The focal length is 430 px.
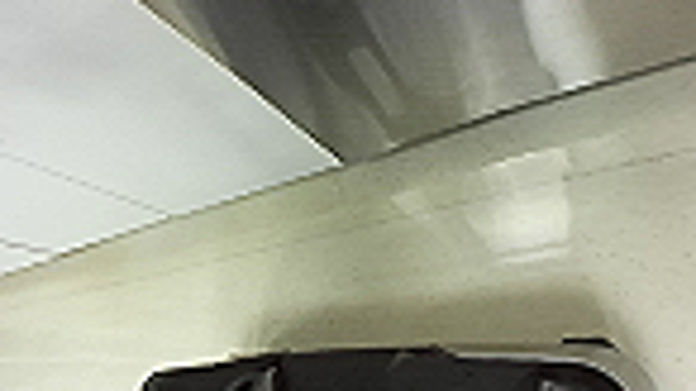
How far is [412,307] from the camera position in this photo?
75.6cm

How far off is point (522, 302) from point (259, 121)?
50.4cm

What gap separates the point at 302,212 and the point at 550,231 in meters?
0.500

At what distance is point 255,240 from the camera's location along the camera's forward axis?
3.243ft

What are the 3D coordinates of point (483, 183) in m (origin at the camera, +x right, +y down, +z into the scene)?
(0.243, -0.022, 0.767)

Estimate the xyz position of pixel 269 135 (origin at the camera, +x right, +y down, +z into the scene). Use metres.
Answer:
(-0.130, -0.099, 0.716)

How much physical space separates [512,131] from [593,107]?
0.432ft

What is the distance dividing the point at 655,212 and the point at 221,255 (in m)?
0.864

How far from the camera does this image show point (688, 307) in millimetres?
572

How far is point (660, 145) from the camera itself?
25.72 inches

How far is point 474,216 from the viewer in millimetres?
756

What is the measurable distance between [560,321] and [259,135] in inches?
21.77

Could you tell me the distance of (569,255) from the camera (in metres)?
0.665

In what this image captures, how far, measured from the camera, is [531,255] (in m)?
0.691

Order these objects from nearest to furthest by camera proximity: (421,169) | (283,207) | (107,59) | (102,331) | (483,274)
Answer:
(107,59) → (483,274) → (421,169) → (283,207) → (102,331)

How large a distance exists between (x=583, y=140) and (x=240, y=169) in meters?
0.602

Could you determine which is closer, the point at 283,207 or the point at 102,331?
the point at 283,207

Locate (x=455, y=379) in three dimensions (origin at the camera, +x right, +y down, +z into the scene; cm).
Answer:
(10.8, 18.5, 42.6)

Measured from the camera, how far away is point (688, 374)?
0.546 metres

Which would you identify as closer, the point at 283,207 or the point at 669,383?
the point at 669,383

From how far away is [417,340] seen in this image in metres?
0.731

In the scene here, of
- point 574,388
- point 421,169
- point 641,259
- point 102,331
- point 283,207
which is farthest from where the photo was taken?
point 102,331

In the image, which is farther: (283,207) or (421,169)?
(283,207)
